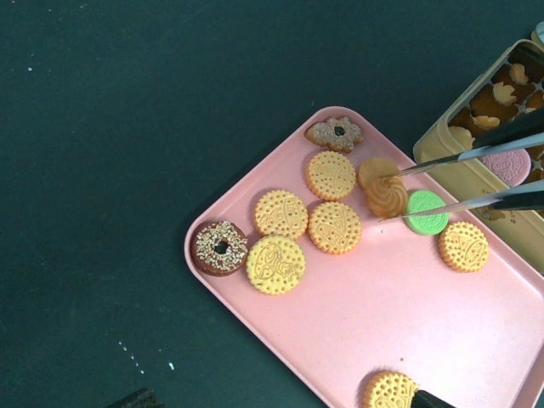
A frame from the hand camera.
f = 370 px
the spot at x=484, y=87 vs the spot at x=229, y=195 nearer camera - The spot at x=229, y=195
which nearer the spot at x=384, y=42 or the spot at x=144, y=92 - The spot at x=144, y=92
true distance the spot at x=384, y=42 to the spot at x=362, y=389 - 363 mm
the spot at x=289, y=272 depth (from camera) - 297 mm
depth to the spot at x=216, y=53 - 377 mm
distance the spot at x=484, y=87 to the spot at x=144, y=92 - 330 mm
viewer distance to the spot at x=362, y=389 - 285 mm
